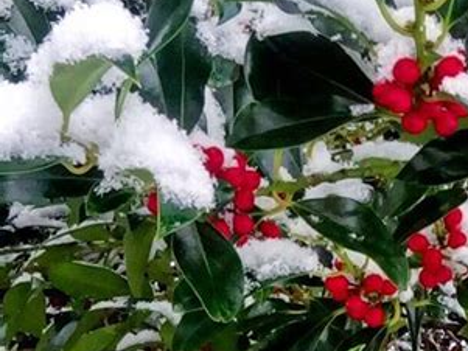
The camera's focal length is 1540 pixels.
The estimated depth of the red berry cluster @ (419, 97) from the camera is 57 cm.
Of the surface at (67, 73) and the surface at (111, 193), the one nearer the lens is the surface at (67, 73).
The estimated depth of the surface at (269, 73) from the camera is 59 cm.
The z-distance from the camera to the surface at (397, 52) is 57 cm.
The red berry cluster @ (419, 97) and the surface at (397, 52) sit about 2 cm from each other.
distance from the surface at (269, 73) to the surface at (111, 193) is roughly 8 cm
